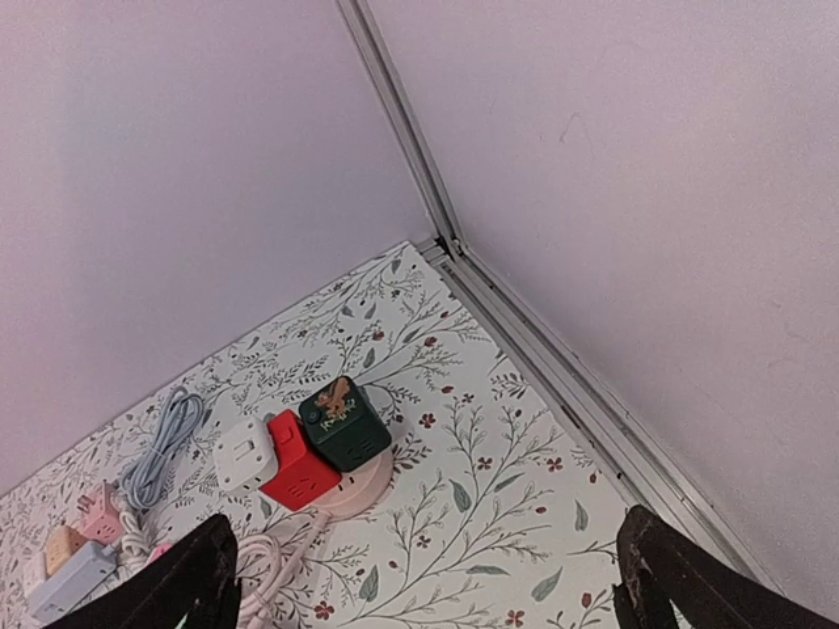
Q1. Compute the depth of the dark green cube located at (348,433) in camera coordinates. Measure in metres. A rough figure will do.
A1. 0.36 m.

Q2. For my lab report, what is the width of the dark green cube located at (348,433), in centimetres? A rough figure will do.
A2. 6 cm.

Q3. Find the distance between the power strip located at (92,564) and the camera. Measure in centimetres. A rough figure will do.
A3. 38 cm.

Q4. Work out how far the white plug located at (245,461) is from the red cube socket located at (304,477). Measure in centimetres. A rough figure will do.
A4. 5 cm.

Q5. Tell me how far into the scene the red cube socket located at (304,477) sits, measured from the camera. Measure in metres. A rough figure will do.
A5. 0.35 m.

